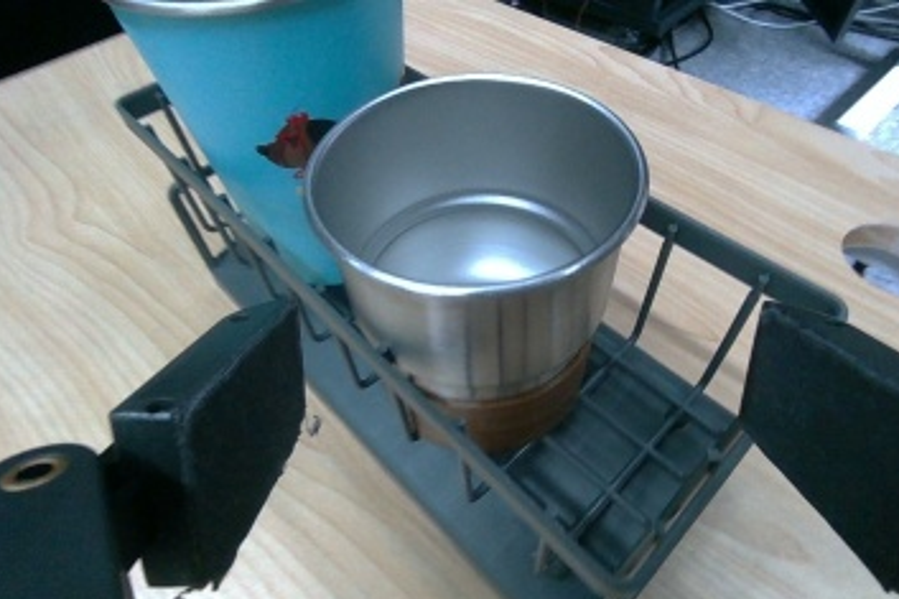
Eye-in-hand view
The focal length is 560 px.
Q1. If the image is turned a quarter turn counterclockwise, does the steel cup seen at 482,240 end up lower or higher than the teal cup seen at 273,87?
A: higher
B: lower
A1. A: higher

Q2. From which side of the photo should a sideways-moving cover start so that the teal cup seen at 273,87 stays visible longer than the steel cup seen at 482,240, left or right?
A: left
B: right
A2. B: right

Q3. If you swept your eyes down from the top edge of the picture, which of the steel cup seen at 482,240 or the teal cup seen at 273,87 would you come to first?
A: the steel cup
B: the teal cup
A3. B: the teal cup

